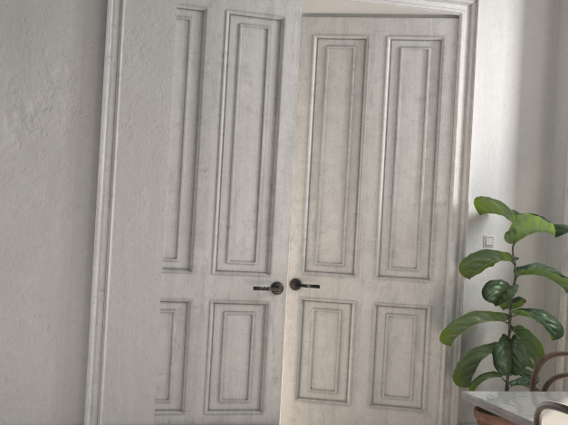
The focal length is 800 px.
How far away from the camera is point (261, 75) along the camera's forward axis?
499cm

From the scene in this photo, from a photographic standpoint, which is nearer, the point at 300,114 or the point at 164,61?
the point at 164,61

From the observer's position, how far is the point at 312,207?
5.44 metres

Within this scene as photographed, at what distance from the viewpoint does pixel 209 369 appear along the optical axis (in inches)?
192

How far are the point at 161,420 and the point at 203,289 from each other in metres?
0.82

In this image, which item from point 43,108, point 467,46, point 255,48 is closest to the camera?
point 43,108

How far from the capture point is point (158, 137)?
476 centimetres

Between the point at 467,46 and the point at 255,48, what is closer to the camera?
the point at 255,48

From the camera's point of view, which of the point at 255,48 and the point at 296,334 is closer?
the point at 255,48

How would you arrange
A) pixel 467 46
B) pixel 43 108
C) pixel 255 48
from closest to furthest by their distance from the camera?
pixel 43 108 < pixel 255 48 < pixel 467 46

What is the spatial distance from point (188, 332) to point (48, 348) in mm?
827

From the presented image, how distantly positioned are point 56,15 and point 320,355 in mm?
2741

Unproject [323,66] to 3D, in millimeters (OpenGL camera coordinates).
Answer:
(267, 988, -5452)

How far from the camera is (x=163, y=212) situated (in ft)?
15.7

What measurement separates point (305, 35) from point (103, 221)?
190cm

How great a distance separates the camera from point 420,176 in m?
5.36

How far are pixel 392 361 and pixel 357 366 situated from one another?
235 mm

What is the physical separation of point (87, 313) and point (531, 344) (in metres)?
2.74

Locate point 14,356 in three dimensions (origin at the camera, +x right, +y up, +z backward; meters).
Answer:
(-1.55, -0.83, -4.53)

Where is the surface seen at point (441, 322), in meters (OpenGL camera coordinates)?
(1.03, -0.72, -5.30)

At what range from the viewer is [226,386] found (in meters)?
4.92

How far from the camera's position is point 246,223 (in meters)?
4.96

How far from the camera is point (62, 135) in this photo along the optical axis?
4609 mm
